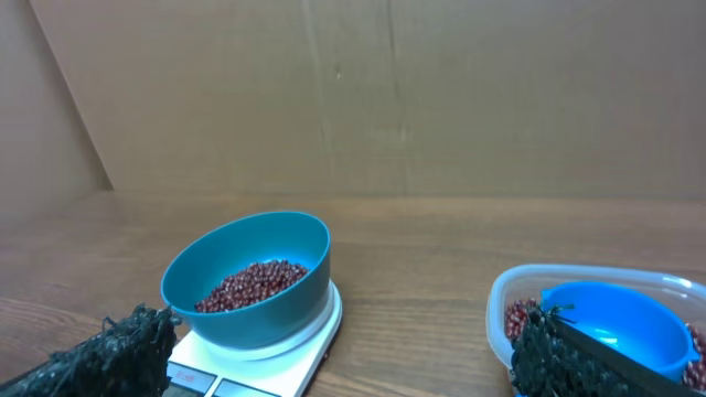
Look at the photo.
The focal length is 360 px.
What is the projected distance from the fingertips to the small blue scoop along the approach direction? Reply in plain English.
The remaining forward travel before the fingers are even with the small blue scoop is 5.8 inches.
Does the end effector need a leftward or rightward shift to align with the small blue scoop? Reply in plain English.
To bring the tool in line with the small blue scoop, nudge it right.
